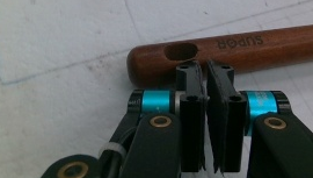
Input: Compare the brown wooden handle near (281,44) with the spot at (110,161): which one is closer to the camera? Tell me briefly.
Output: Looks like the spot at (110,161).
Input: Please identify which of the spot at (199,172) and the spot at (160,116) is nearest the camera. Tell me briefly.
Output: The spot at (160,116) is closest.
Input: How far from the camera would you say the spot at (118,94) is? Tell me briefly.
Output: Close to 0.117 m.
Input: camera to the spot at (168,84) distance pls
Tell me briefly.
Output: I'd estimate 0.099 m.
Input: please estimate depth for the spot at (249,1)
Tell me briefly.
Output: Maybe 0.142 m.
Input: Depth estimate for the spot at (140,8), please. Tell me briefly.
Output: I'd estimate 0.136 m.
